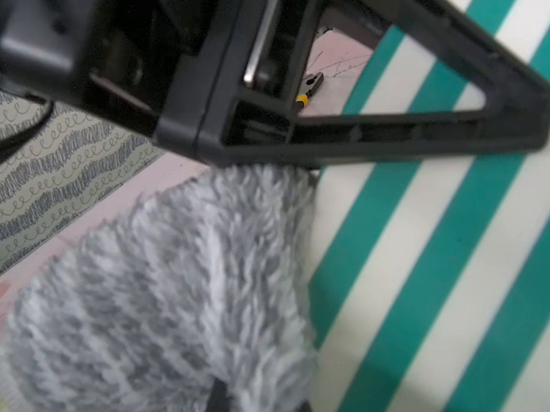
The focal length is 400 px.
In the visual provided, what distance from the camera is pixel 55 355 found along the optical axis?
3.67 inches

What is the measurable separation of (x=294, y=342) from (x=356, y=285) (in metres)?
0.023

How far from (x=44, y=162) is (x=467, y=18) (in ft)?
1.765

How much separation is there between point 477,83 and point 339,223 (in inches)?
1.87

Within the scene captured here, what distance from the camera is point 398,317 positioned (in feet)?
0.315

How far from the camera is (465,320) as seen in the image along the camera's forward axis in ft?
0.308

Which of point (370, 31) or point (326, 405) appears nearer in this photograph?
point (326, 405)

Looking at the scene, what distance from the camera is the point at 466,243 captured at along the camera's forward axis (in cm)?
9.6

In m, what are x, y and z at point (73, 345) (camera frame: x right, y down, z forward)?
(-0.046, 0.029, 0.093)

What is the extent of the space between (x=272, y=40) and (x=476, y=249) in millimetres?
65

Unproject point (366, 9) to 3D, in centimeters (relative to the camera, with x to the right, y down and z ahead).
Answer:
(2.7, -5.4, 11.2)

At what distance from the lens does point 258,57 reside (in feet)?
0.289

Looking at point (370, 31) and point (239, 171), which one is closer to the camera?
point (239, 171)

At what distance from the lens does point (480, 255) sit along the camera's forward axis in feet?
0.312

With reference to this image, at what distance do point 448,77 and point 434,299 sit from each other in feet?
0.167

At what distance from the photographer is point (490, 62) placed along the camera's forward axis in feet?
0.311

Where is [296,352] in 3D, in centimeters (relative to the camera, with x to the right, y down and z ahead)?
(0.4, 2.5, 8.2)

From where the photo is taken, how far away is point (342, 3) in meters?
0.113

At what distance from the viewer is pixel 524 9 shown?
10.1 centimetres

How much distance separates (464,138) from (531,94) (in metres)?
0.018
